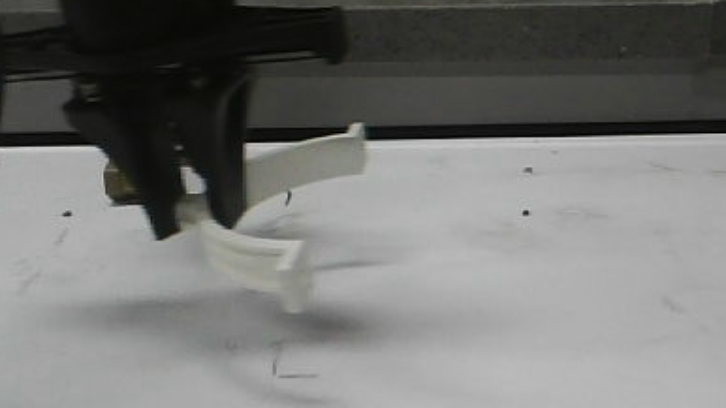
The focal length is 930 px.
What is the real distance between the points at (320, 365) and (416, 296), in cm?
7.2
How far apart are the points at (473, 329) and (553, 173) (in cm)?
19.5
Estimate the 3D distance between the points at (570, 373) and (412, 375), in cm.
6.9
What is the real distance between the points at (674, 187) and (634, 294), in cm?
14.0
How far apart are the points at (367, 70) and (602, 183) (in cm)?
18.6
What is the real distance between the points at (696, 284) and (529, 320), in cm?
9.2
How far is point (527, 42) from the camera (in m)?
0.62
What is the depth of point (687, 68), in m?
0.65
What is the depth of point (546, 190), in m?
0.58
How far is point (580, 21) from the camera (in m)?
0.62
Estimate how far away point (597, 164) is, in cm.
61.7
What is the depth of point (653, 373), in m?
0.40
